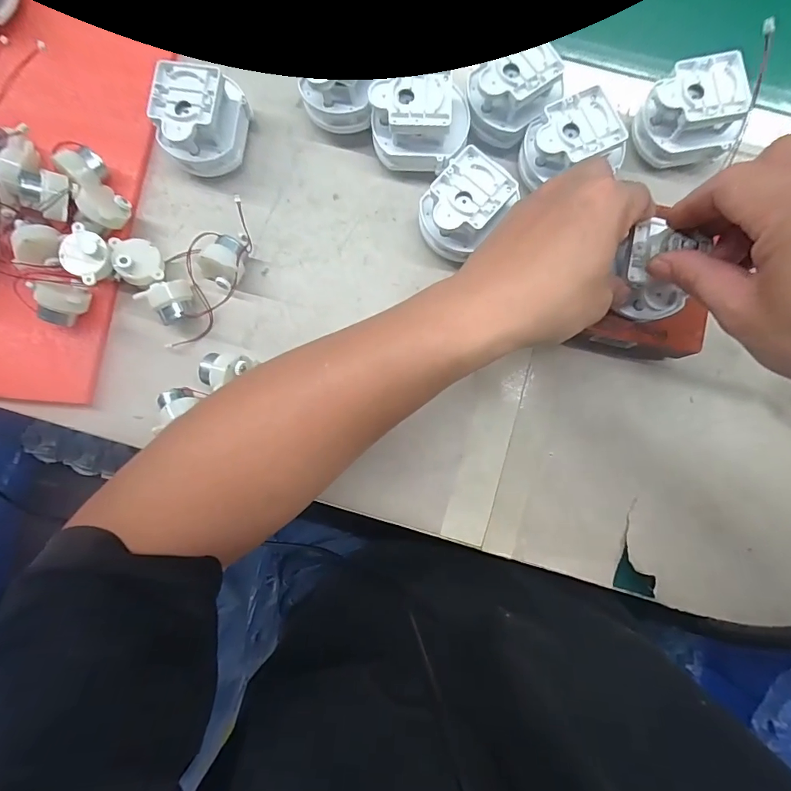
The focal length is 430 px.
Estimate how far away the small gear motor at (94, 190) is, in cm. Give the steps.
Opposite edges: (60, 148), (118, 231)
Actual size ≈ 7.3 cm
Apparent size = √((118 − 60)² + (231 − 148)²) = 101 px
Distance from the camera = focal length × actual size ÷ apparent size = 430 × 7.3 ÷ 101 = 31.1 cm
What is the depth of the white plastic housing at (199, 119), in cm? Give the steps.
Opposite edges: (199, 63), (199, 177)
Actual size ≈ 8.3 cm
Apparent size = 177 − 63 = 114 px
Distance from the camera = focal length × actual size ÷ apparent size = 430 × 8.3 ÷ 114 = 31.3 cm
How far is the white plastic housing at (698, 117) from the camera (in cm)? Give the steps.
Opposite edges: (637, 110), (748, 110)
Actual size ≈ 7.9 cm
Apparent size = 748 − 637 = 111 px
Distance from the camera = focal length × actual size ÷ apparent size = 430 × 7.9 ÷ 111 = 30.6 cm
